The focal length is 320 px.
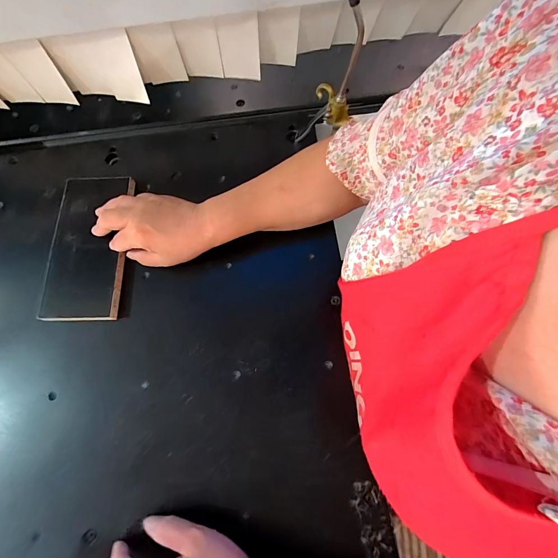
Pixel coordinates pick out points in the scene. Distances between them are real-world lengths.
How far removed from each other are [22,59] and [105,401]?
1.375ft

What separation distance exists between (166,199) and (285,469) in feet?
1.063

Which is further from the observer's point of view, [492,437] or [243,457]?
[243,457]

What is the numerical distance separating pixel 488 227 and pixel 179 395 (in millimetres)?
327

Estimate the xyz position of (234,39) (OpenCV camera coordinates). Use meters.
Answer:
(-0.054, -0.289, 0.369)

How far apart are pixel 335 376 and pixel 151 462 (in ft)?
0.703

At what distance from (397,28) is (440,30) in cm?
6.3

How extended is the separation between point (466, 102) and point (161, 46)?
356mm

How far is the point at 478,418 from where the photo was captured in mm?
194

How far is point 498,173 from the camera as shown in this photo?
0.182 metres

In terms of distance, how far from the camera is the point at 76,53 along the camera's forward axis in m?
0.356

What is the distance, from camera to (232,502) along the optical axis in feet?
1.102

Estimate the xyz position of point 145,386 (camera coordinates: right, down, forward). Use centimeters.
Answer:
(-15.2, 12.0, 36.2)

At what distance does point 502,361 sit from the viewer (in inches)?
6.92

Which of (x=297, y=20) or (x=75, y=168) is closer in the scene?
(x=297, y=20)

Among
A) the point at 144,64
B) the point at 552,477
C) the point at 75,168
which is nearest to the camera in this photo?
the point at 552,477

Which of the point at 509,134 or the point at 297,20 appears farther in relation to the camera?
the point at 297,20

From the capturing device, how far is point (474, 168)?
186mm

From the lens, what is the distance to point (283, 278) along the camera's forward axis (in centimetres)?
40.2

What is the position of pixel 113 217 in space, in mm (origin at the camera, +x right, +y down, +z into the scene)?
(-192, -71, 358)

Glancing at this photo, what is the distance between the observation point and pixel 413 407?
0.212 meters

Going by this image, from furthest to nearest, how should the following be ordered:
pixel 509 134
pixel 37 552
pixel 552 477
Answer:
pixel 37 552 > pixel 509 134 > pixel 552 477

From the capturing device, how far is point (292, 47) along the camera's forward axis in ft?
1.332
